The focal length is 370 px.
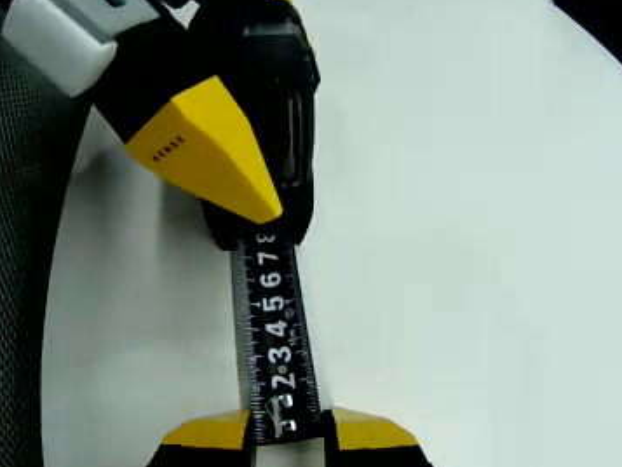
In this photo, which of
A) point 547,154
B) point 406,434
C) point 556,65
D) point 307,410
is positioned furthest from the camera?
point 556,65

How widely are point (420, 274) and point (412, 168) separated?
0.198 feet

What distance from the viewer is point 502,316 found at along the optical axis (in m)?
0.149

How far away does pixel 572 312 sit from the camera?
0.492ft

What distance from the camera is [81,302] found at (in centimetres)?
14.1

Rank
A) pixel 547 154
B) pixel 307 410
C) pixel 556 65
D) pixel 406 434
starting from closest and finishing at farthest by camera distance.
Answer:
pixel 406 434 < pixel 307 410 < pixel 547 154 < pixel 556 65

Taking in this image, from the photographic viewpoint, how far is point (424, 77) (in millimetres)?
232

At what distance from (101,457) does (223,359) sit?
6.7 centimetres

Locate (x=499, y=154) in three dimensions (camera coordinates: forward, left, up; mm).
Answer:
(199, -114, 47)

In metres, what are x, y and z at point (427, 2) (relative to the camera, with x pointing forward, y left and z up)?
(0.305, -0.122, 0.229)

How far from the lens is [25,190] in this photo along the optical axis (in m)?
0.156

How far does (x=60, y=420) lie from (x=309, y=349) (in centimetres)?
11.0

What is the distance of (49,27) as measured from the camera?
6.1cm

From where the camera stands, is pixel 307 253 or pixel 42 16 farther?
pixel 307 253

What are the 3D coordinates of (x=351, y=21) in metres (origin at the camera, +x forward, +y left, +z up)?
(0.268, -0.036, 0.174)

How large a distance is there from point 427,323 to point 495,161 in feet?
0.364

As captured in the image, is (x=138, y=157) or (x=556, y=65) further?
(x=556, y=65)

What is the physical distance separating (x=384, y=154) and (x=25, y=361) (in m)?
0.211

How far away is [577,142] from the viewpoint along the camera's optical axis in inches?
8.48

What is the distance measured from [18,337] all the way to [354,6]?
0.348 metres

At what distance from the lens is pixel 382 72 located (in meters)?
0.231

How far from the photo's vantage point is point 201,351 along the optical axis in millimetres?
136

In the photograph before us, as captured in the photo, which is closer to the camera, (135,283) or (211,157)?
(211,157)
